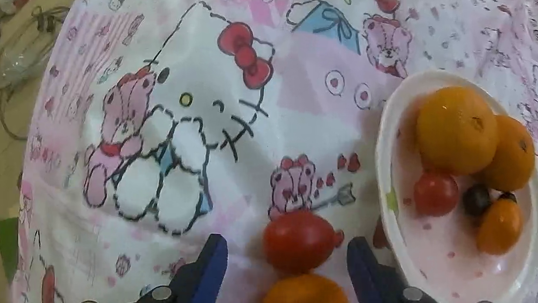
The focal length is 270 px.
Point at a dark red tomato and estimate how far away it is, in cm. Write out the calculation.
Pixel: (300, 240)
Endpoints: (264, 248), (335, 235)
Size in pixels = √((335 - 264)² + (248 - 235)²) = 72 px
Actual size ≈ 3.6 cm
Distance = focal length · actual size / size in pixels = 270 · 3.6 / 72 = 13.5 cm
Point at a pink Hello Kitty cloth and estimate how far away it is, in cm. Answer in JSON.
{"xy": [235, 45], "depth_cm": 14.5}
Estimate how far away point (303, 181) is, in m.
0.146
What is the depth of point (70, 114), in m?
0.151
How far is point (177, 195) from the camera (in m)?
0.127
